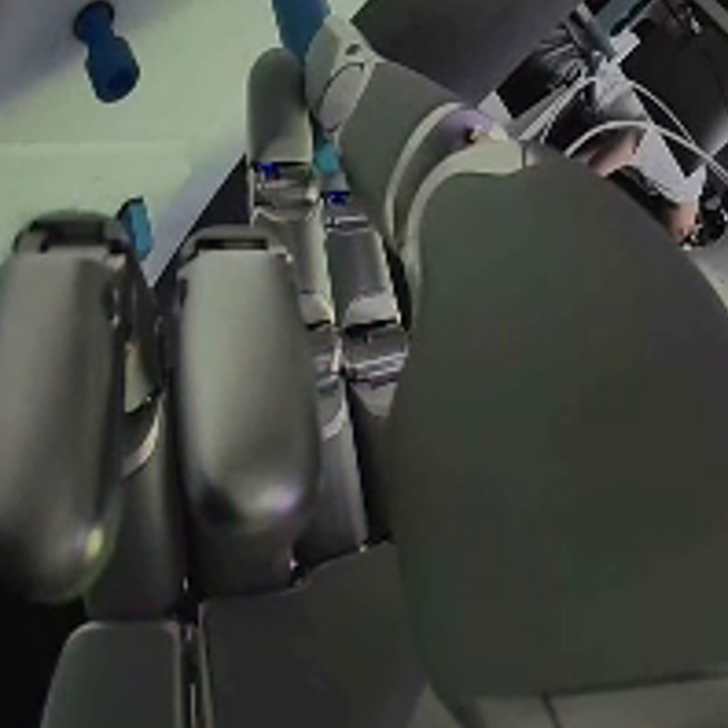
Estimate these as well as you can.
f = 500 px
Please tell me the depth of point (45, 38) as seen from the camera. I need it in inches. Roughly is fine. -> About 4 inches
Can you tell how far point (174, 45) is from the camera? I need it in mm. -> About 151 millimetres
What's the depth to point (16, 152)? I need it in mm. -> About 137 millimetres
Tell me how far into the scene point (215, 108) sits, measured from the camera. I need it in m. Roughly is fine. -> About 0.20 metres
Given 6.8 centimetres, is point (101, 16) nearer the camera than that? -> No
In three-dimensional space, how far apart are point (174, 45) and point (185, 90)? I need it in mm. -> About 26 millimetres
